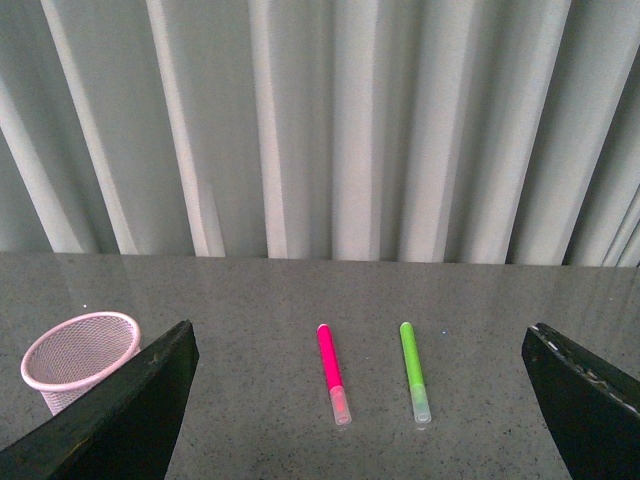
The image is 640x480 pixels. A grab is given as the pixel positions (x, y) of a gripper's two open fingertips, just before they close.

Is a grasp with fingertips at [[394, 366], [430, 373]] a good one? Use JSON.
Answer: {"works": true}

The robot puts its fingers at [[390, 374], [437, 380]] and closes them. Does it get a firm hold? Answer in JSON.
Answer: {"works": true}

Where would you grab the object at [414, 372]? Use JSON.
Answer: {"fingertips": [[395, 369], [428, 369]]}

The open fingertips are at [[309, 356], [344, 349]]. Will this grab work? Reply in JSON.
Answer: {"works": true}

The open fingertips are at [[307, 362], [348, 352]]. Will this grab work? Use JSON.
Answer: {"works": true}

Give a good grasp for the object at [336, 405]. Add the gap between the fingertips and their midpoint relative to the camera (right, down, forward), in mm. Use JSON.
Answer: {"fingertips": [[314, 373], [347, 369]], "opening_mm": 36, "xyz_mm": [12, 140, 441]}

